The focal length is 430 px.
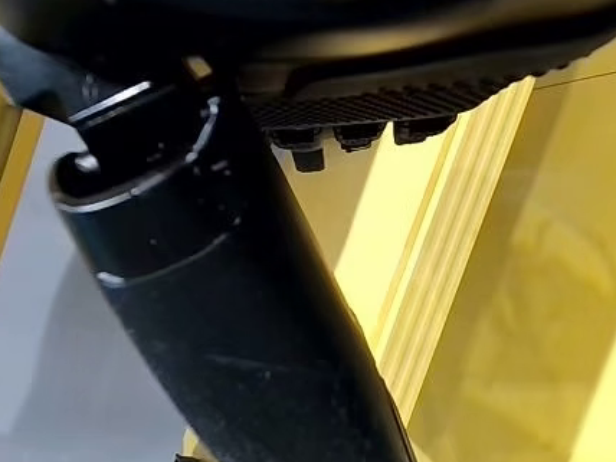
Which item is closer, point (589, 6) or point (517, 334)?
point (589, 6)

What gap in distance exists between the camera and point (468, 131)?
29.9 cm

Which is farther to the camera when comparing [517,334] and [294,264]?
[517,334]

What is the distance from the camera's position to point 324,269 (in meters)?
0.07

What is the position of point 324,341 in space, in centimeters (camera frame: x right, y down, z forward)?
(0.3, 1.9, 7.2)

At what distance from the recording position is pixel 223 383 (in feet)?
0.23

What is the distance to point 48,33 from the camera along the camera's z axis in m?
0.06

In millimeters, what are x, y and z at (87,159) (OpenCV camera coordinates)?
(-32, -10, 63)

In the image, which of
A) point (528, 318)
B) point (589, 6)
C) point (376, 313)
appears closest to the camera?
point (589, 6)

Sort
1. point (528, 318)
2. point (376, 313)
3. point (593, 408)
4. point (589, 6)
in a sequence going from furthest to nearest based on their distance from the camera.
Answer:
point (528, 318)
point (593, 408)
point (376, 313)
point (589, 6)

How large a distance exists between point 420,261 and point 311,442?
239mm

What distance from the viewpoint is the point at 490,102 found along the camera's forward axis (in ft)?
0.98

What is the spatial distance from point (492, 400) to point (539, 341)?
4.38 inches

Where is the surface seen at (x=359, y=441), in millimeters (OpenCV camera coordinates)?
(9, 39, 79)

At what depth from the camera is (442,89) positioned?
0.07 metres

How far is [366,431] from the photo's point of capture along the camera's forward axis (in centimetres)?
8.0

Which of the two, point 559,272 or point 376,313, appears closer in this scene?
point 376,313

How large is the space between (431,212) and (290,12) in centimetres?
26.1

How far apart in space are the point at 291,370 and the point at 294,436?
0.046 feet

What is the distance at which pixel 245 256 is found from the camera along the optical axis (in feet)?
0.21

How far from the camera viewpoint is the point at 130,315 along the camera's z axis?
0.218 feet

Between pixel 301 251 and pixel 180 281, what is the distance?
0.063ft

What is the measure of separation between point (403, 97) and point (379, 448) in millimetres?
65
